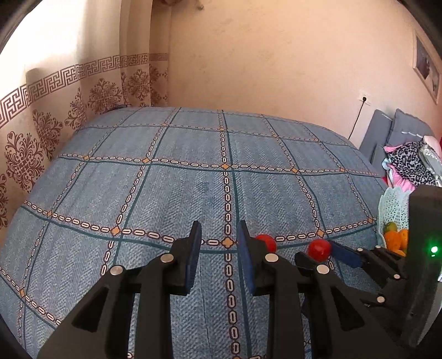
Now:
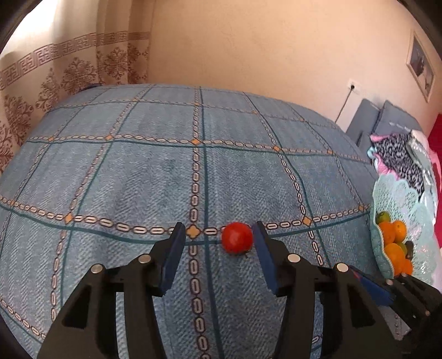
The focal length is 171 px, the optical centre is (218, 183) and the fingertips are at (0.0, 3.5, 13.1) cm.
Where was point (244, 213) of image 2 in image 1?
[268, 227]
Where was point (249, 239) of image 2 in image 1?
[273, 248]
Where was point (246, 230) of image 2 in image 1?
[270, 241]
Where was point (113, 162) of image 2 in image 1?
[153, 184]
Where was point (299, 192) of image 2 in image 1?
[314, 208]
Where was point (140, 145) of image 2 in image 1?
[176, 169]
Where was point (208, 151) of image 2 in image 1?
[236, 175]
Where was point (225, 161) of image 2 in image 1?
[251, 184]
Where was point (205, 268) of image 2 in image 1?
[238, 271]
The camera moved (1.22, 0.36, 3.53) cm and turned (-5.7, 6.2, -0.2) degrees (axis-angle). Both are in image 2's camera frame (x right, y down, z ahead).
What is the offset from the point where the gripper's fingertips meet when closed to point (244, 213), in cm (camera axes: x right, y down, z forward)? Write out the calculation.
In image 1: (268, 227)
Lens distortion: small
Corrected for the turn = (268, 227) rotated by (5.7, -6.2, 0.2) degrees = (248, 209)
Parallax in x = 248 - 244 = 4 px, too small to triangulate
Depth ≈ 15.7 cm
Right of the camera = (x - centre x) · depth / focal length = (244 - 218) · 15.7 / 171 = 2.4 cm
Down from the camera = (y - centre y) · depth / focal length = (213 - 183) · 15.7 / 171 = 2.8 cm
From the fingertips = (right, down, depth) - fingertips = (2.4, 2.8, 15.7) - (0.0, 3.5, 13.1) = (2.4, -0.7, 2.6) cm
Between the fingers? no
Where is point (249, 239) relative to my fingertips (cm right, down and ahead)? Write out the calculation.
In image 1: (273, 248)
Lens distortion: too large to triangulate
Depth ≈ 12.8 cm
Right of the camera ≈ 2.5 cm
Down from the camera ≈ 4.5 cm
From the fingertips = (right, down, depth) - fingertips = (2.5, 4.5, 12.8) - (0.0, 3.5, 13.1) = (2.5, 1.0, -0.3) cm
Between the fingers? maybe
